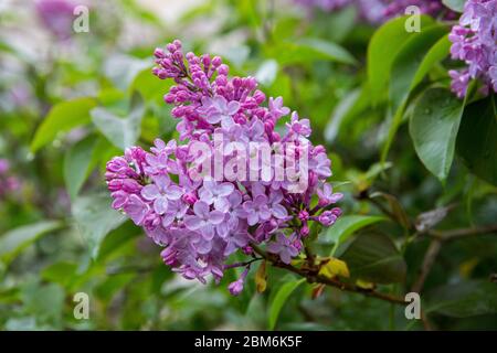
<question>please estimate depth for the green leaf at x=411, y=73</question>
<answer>16.8 inches.</answer>
